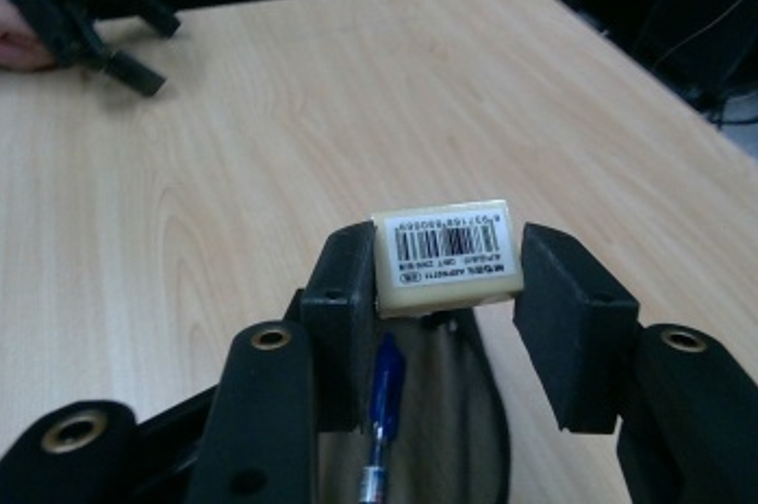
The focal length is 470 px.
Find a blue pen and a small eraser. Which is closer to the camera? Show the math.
Blue pen: at (389, 359), depth: about 26.4 cm
Small eraser: at (448, 259), depth: about 10.0 cm
Comparison: 10.0 < 26.4
Closer to the camera: small eraser
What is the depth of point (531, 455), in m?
0.248
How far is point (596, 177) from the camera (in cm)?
38.5
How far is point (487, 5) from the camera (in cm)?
55.3
